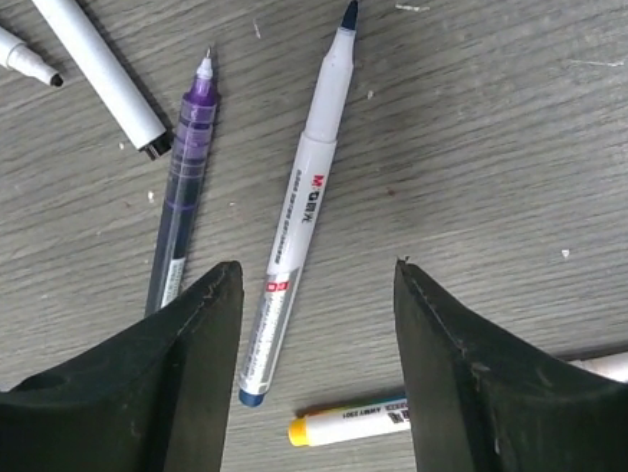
- Given 36 cm, is pixel (301, 436) nearer the camera than that? Format: JSON
- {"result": true}
- Can you tell how far pixel (2, 55) is from the camera, in cm? Format: JSON
- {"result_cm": 15.5}
- Where along the depth axis is pixel (325, 382), counting from the camera, in cm? Format: JSON
- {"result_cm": 19.7}
- Tell me how far it is between pixel (325, 382) and pixel (2, 55). (Unit: cm) Format: JSON
- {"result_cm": 14.2}
